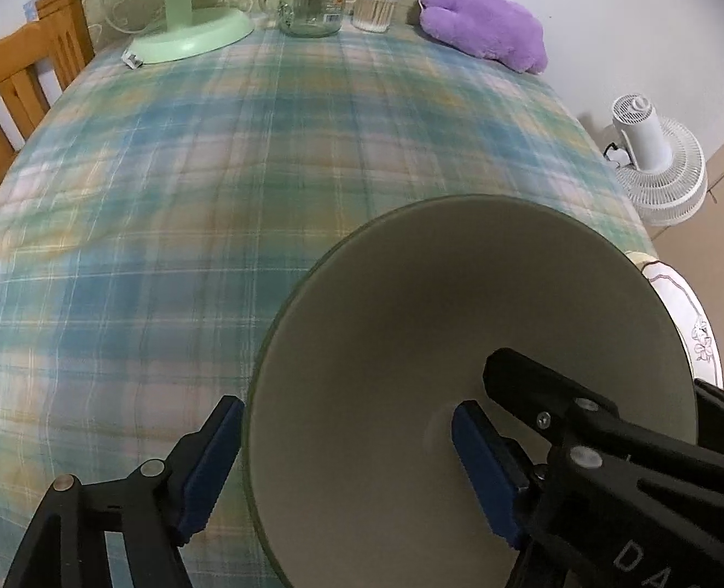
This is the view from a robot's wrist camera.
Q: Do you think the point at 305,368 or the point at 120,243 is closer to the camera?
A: The point at 305,368.
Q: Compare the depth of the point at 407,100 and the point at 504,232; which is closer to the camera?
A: The point at 504,232.
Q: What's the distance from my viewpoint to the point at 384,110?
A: 26.4 centimeters.
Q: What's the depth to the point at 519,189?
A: 25.4 centimeters.
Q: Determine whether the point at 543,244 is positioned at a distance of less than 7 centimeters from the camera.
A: No.
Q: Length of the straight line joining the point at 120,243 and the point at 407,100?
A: 26.9 centimeters.
